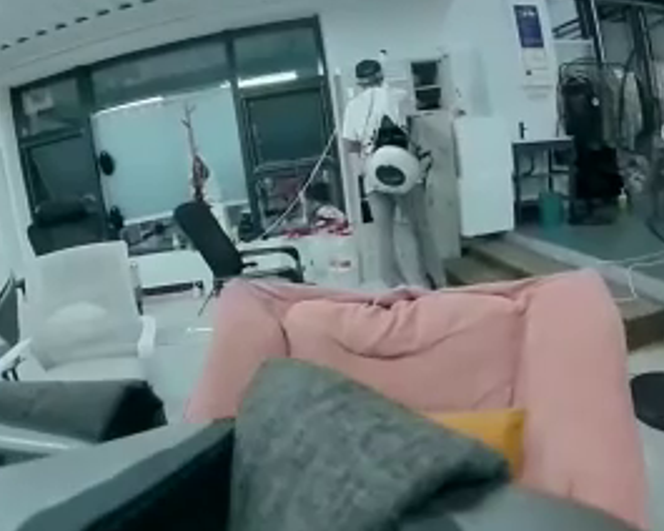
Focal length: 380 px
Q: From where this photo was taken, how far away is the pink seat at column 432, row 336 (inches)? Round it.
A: The depth is 23 inches.
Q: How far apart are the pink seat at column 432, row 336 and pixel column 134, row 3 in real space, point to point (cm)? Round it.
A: approx 396 centimetres
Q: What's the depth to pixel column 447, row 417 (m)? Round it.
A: About 0.52 metres.
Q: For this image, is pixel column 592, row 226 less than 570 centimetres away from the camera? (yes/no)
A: Yes.
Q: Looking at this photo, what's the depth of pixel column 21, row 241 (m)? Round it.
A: Roughly 3.23 metres.
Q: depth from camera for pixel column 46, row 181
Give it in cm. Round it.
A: I'd estimate 343 centimetres.
